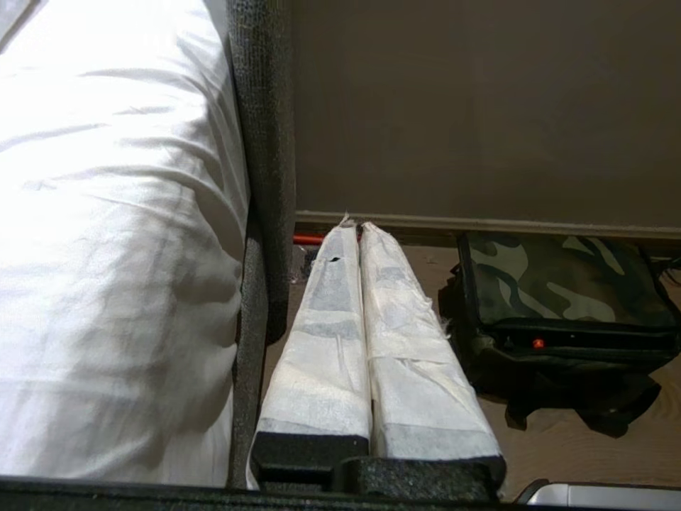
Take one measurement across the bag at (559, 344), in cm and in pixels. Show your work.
Real span ≈ 28.9 cm
Opposite edges: (554, 406), (568, 235)
Apparent span = √((568 - 554)² + (406 - 235)²) = 172 px
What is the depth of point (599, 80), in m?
0.720
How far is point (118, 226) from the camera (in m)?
0.266
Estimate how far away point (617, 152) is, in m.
0.822
